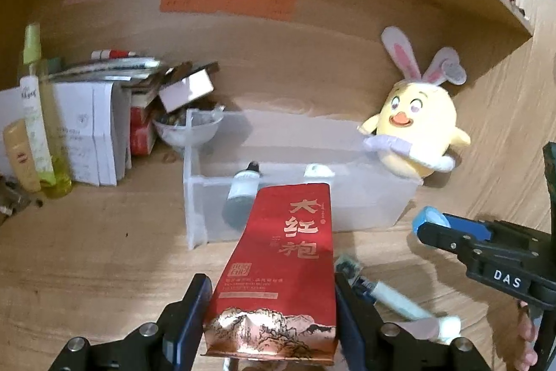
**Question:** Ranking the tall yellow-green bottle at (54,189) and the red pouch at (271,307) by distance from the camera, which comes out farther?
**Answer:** tall yellow-green bottle

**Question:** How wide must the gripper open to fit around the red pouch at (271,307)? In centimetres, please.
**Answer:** 5.1

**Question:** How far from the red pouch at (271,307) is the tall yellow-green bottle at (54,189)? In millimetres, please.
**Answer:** 311

